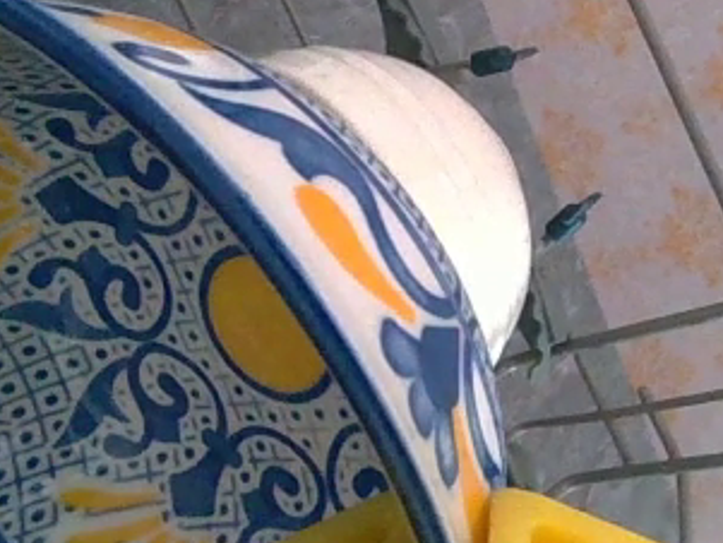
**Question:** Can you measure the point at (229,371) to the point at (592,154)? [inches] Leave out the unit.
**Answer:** 16.9

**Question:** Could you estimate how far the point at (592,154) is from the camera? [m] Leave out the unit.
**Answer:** 0.545

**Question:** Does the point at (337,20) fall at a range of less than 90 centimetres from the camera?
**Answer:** yes

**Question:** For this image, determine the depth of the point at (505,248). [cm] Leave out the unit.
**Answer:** 24.6

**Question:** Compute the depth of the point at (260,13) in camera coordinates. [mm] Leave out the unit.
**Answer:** 395

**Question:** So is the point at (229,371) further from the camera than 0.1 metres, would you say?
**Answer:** yes

